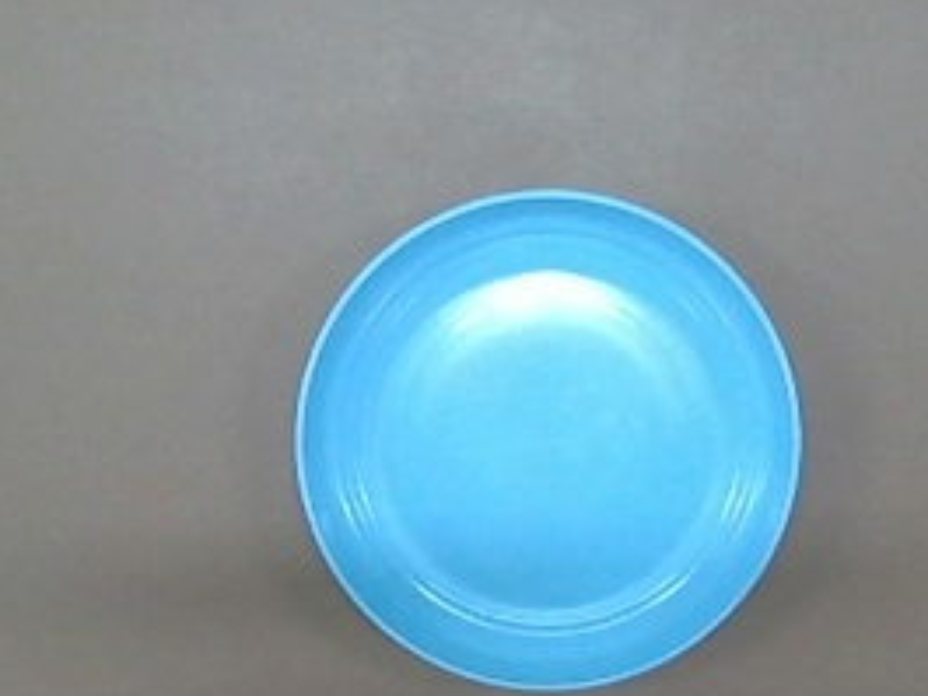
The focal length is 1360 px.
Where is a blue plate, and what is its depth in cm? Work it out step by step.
Location: (551, 438)
Edges: (370, 618), (724, 264)
Apparent size = sqrt((724 - 370)^2 + (618 - 264)^2) = 501 px
Physical size ≈ 19.7 cm
Distance from the camera = focal length * physical size / apparent size = 1360 * 19.7 / 501 = 53.5 cm
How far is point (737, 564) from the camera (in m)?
0.546
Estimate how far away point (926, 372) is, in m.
0.552
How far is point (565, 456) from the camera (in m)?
0.552
